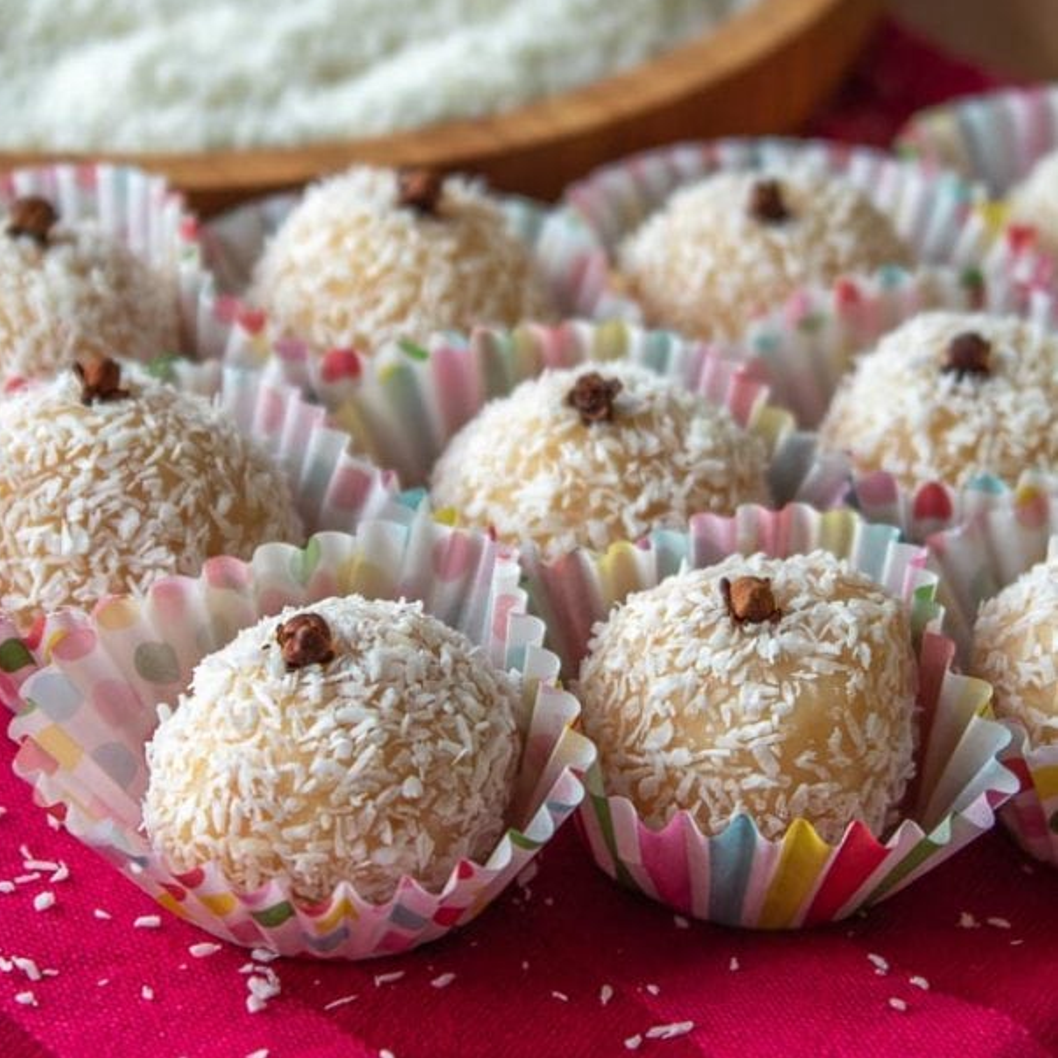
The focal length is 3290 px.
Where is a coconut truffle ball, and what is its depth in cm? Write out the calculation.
Location: (337, 753)
Edges: (148, 792), (514, 716)
Apparent size = √((514 − 148)² + (792 − 716)²) = 374 px
True size ≈ 3.0 cm
Distance from the camera = focal length × true size / apparent size = 3290 × 3.0 / 374 = 26.4 cm
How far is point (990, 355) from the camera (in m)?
0.315
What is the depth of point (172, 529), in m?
0.289
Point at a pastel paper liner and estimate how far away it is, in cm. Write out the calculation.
Location: (206, 616)
Edges: (16, 734), (578, 713)
Apparent size = √((578 − 16)² + (734 − 713)²) = 562 px
True size ≈ 4.8 cm
Distance from the camera = focal length × true size / apparent size = 3290 × 4.8 / 562 = 28.1 cm
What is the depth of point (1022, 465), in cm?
30.8
